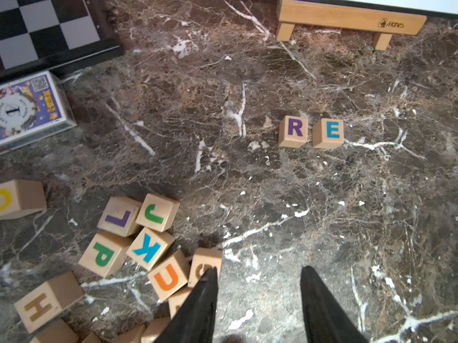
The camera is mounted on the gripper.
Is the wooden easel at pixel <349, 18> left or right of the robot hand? Right.
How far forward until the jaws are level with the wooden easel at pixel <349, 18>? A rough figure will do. 0.23 meters.
